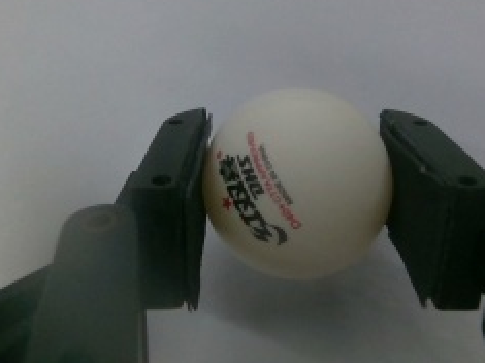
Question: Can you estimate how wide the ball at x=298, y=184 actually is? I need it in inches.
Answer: The ball at x=298, y=184: about 1.3 inches.

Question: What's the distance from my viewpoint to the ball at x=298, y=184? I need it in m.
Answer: Depth: 0.068 meters.

